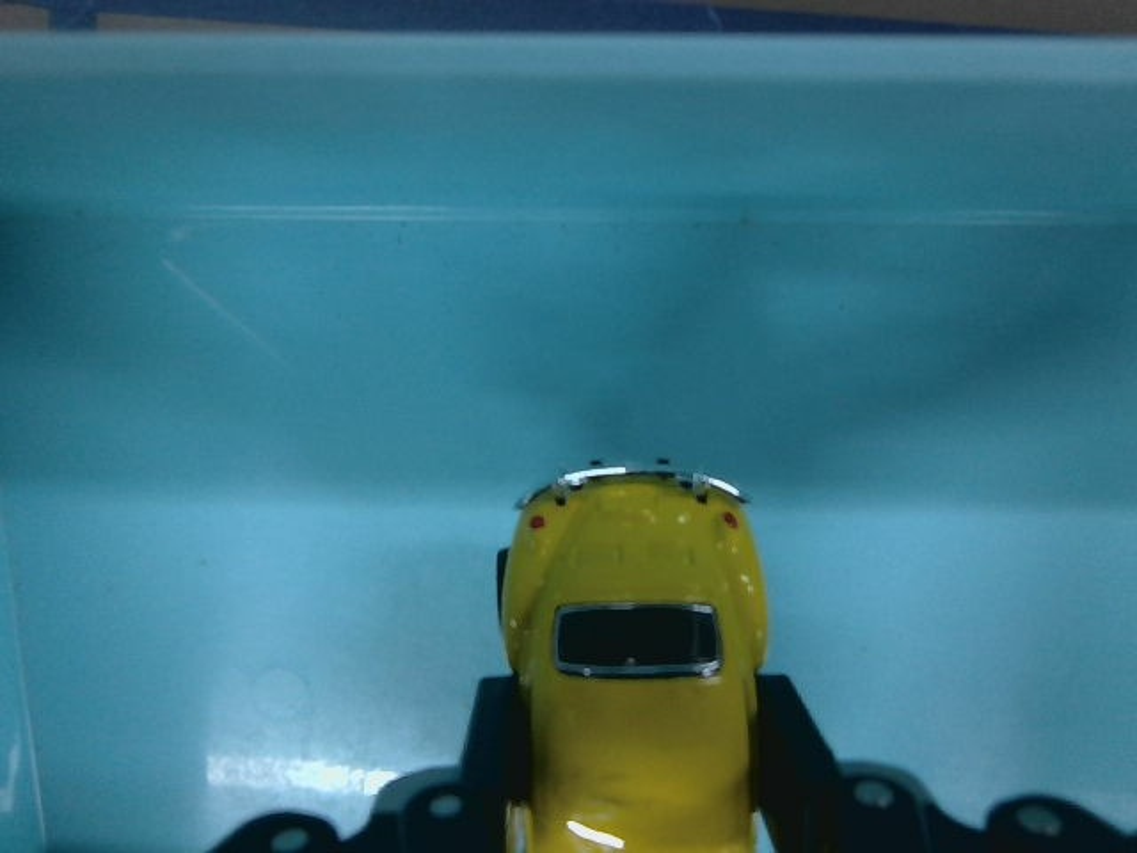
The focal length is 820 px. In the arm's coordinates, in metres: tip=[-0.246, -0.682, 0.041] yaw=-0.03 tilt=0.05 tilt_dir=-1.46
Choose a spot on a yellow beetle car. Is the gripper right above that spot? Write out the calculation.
Yellow beetle car: at (629, 573)
Spot straight below the gripper: (634, 729)
Error right in the picture ≈ -0.002 m
Error up in the picture ≈ 0.036 m
Picture right, in the arm's axes = (cos(yaw), sin(yaw)) = (cos(-0.03), sin(-0.03)) = (1.000, -0.030)
Picture up, in the arm's axes = (-sin(yaw), cos(yaw)) = (0.030, 1.000)
Move = error right × picture right + error up × picture up = -0.002 × (1.000, -0.030) + 0.036 × (0.030, 1.000) = (-0.001, 0.036) m
Target = tip + move = (-0.246, -0.682) + (-0.001, 0.036) = (-0.247, -0.646) m
Length of the move = √((-0.001)² + 0.036²) = 0.036 m
Lined up (within 0.02 m)? 0.036 ≥ 0.02, so no
